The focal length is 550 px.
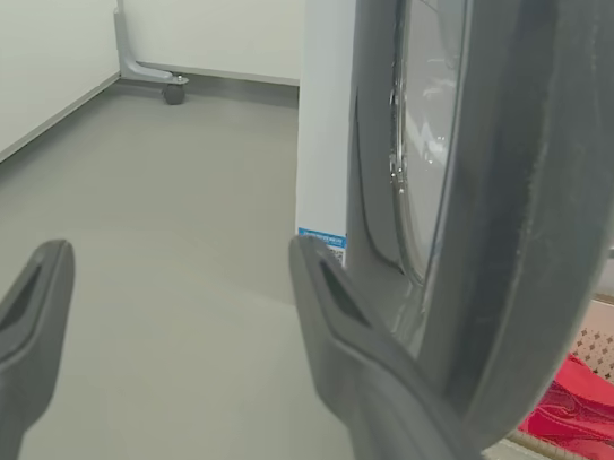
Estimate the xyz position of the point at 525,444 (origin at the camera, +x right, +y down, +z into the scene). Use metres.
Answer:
(0.171, 0.172, 0.501)

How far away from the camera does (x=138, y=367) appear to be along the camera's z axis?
649 mm

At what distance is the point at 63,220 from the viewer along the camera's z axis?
0.837 meters

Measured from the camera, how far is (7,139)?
38.88 inches

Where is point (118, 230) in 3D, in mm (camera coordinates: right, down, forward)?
(-292, 3, 844)

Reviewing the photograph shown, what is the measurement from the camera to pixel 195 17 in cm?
116.5

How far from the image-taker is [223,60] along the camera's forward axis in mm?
1201

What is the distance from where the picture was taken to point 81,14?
1.104 m

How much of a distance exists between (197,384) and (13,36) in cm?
75.4

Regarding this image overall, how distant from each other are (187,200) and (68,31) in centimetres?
49.3

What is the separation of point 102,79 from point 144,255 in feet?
2.023

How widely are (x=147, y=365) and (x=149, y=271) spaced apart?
165mm

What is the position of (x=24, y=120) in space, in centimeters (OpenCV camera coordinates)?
(-55.9, -21.9, 102.0)

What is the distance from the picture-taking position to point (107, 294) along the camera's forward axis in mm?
732

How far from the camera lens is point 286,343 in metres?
0.722

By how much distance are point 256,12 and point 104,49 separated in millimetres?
370

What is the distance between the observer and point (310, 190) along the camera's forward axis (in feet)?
2.371

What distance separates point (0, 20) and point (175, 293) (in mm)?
629
